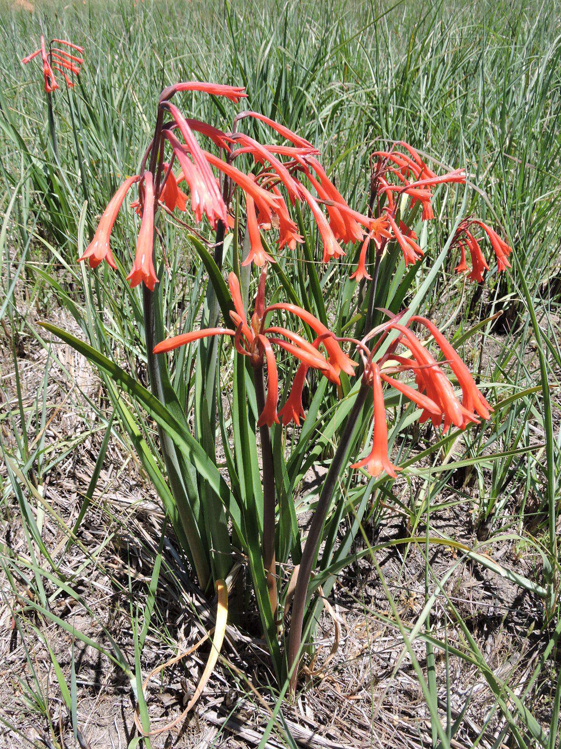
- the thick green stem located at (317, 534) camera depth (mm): 341
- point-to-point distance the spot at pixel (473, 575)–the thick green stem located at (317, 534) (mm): 218
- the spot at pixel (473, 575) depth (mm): 503
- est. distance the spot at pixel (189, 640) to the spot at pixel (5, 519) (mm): 167
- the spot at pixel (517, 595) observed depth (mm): 488
